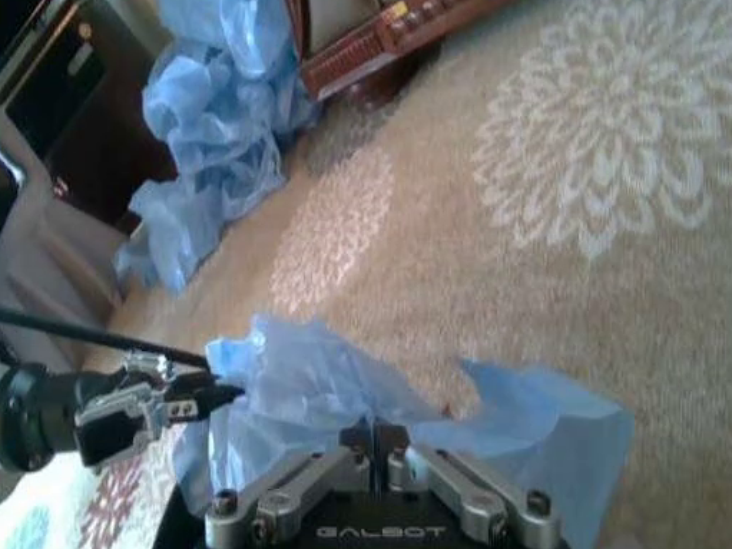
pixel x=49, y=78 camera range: 1.866 meters
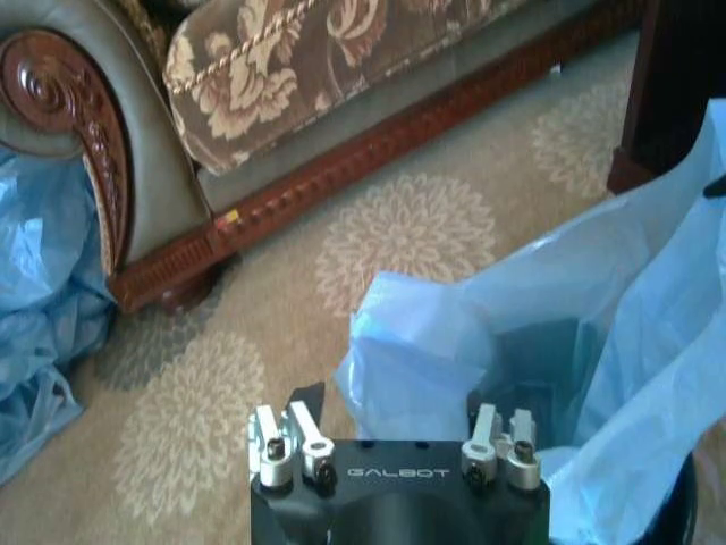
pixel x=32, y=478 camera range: 0.786 meters
